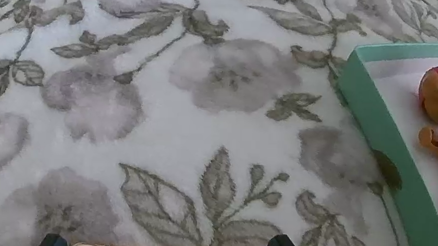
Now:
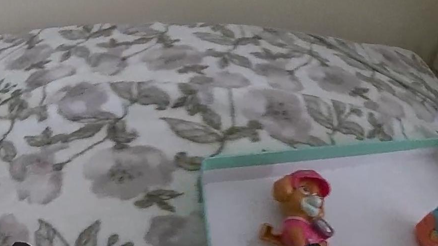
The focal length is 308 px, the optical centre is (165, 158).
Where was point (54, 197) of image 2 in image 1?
[135, 124]
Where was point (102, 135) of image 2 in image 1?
[178, 29]
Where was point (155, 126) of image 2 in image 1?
[248, 16]
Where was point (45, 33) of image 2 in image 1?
out of view
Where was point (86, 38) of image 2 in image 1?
out of view
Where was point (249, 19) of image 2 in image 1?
out of view
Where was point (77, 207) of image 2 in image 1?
[182, 132]
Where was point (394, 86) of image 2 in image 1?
out of view
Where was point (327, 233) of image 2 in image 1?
out of view
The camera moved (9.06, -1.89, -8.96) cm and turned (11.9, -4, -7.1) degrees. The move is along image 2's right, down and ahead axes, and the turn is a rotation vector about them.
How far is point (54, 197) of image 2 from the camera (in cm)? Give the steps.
Match in image 1: (135, 124)
Lens distortion: too large to triangulate
Depth ≈ 24.9 cm
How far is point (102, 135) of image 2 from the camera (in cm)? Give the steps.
Match in image 1: (178, 29)
Lens distortion: too large to triangulate
Depth ≈ 29.2 cm
